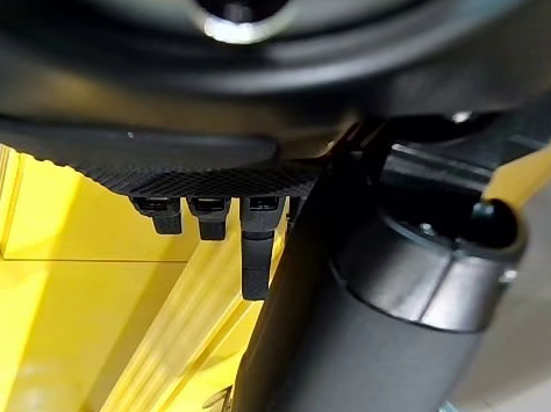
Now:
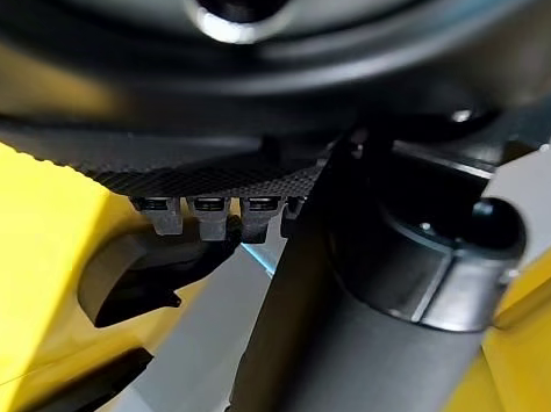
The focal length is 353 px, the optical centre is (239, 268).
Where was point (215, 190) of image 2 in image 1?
on the gripper
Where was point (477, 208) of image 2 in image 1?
on the gripper
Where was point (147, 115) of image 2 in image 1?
on the gripper
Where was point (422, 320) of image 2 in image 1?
on the gripper
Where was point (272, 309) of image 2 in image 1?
on the gripper
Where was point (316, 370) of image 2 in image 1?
on the gripper
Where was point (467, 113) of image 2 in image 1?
on the gripper
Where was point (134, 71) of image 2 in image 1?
on the gripper
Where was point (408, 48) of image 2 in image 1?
on the gripper
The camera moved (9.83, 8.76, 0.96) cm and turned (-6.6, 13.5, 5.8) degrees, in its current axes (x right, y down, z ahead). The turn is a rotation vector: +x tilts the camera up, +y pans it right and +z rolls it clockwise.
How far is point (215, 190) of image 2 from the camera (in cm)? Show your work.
In image 1: it moves with the camera, so can't triangulate
Depth by eye ≈ 8.2 cm
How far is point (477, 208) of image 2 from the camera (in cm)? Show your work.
In image 1: it moves with the camera, so can't triangulate
Depth by eye ≈ 4.8 cm
